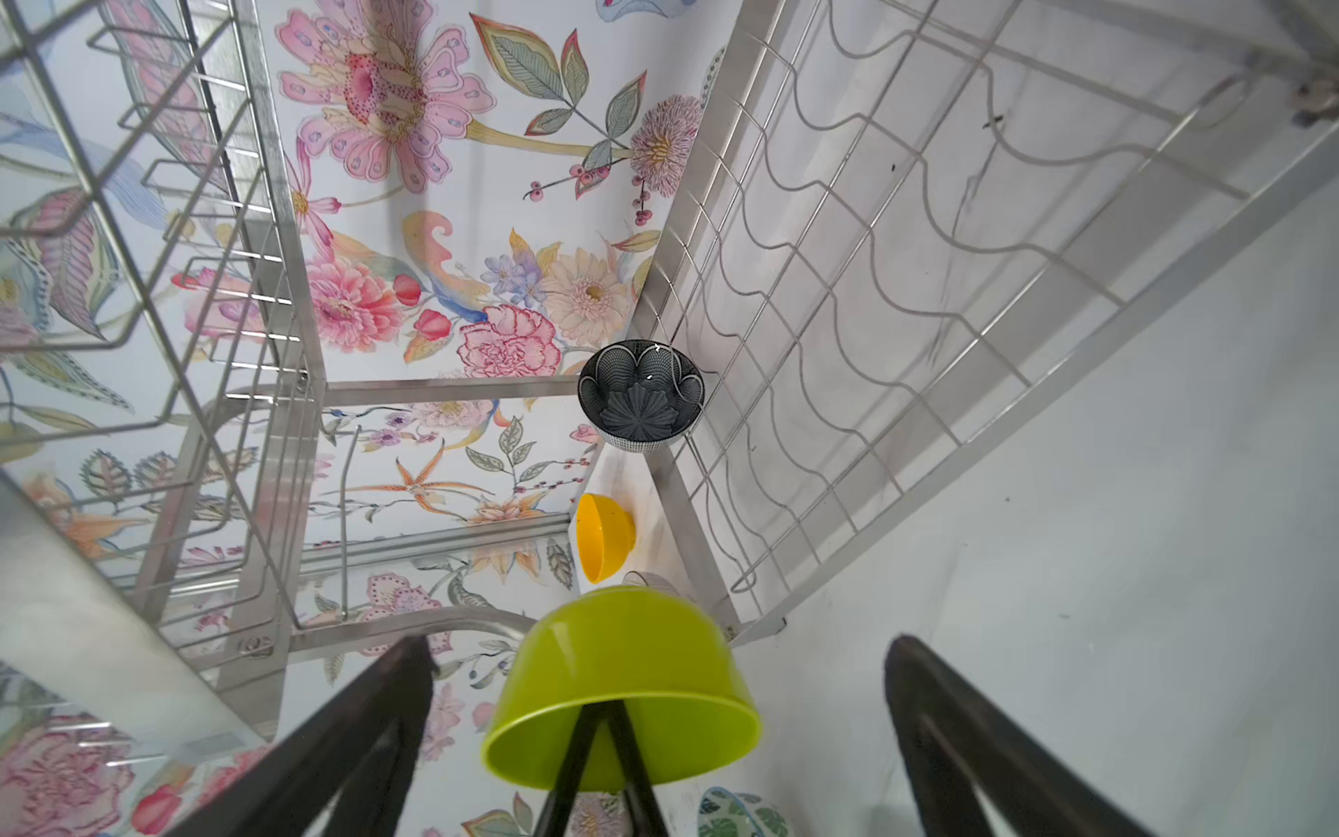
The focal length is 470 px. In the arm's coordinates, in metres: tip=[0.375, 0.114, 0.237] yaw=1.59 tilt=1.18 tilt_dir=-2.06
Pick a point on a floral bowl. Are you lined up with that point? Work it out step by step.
Floral bowl: at (639, 385)
Where the gripper would land if lowered straight down: (1142, 527)
Gap right in the image ≈ -0.341 m
Gap up in the image ≈ 0.061 m
Image right, in the arm's axes = (cos(yaw), sin(yaw)) = (cos(1.59), sin(1.59)) = (-0.019, 1.000)
Image up, in the arm's axes = (-sin(yaw), cos(yaw)) = (-1.000, -0.019)
Move = gap right * image right + gap up * image up = -0.341 * (-0.019, 1.000) + 0.061 * (-1.000, -0.019) = (-0.055, -0.342) m
New position = tip + move = (0.375, 0.114) + (-0.055, -0.342) = (0.320, -0.228) m
Distance to move = sqrt((-0.055)^2 + (-0.342)^2) = 0.346 m
Lined up (within 0.02 m)? 0.346 >= 0.02, so no
